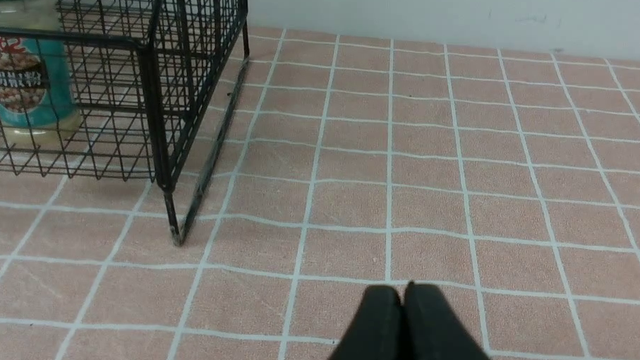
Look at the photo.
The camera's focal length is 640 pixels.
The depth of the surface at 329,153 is 18 inches.
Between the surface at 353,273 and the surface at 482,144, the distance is 7 inches.
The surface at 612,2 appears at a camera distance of 22 inches.
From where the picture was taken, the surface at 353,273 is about 14 inches away.
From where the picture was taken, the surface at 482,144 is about 18 inches away.
